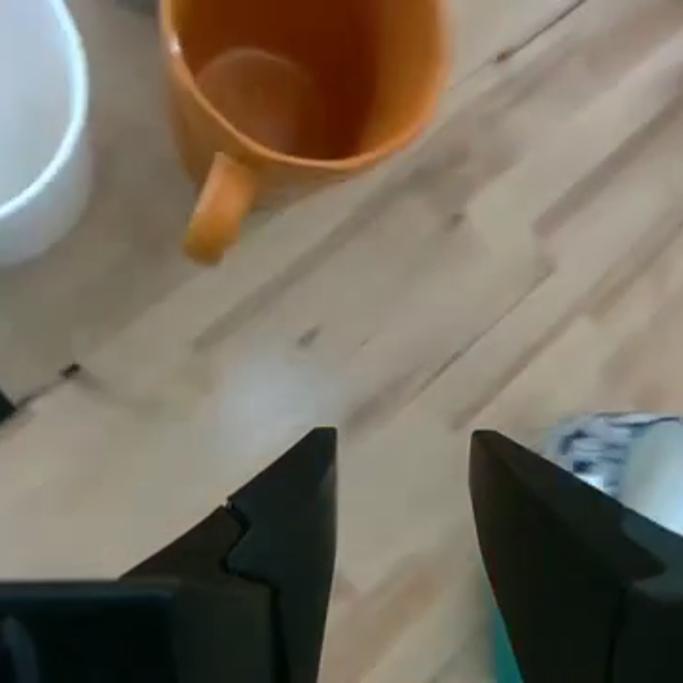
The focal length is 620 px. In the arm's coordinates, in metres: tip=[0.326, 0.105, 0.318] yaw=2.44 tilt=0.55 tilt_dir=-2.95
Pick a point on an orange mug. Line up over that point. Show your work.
Orange mug: pixel (304, 76)
Where the gripper would land: (196, 409)
Gap right in the image ≈ 0.026 m
Gap up in the image ≈ 0.153 m
Image right, in the arm's axes = (cos(yaw), sin(yaw)) = (cos(2.44), sin(2.44)) = (-0.764, 0.645)
Image up, in the arm's axes = (-sin(yaw), cos(yaw)) = (-0.645, -0.764)
Move = gap right * image right + gap up * image up = 0.026 * (-0.764, 0.645) + 0.153 * (-0.645, -0.764) = (-0.119, -0.100) m
Goal = tip + move = (0.326, 0.105) + (-0.119, -0.100) = (0.207, 0.005) m
Length of the move = sqrt((-0.119)^2 + (-0.100)^2) = 0.155 m
Lined up before moving (within 0.02 m)? 0.155 >= 0.02, so no
